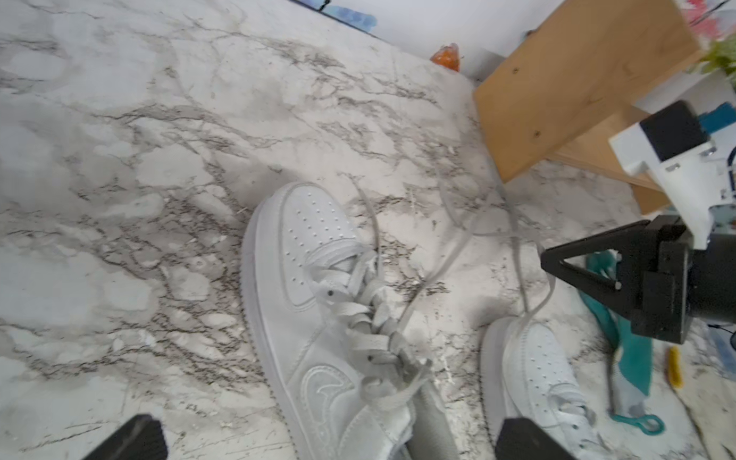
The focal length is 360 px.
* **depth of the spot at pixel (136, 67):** 30.3 centimetres
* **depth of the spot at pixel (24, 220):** 22.2 centimetres
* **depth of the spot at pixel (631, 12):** 38.1 centimetres
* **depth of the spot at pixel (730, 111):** 47.4 centimetres
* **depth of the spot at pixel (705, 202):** 25.4 centimetres
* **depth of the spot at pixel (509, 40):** 55.4 centimetres
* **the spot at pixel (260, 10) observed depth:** 40.6 centimetres
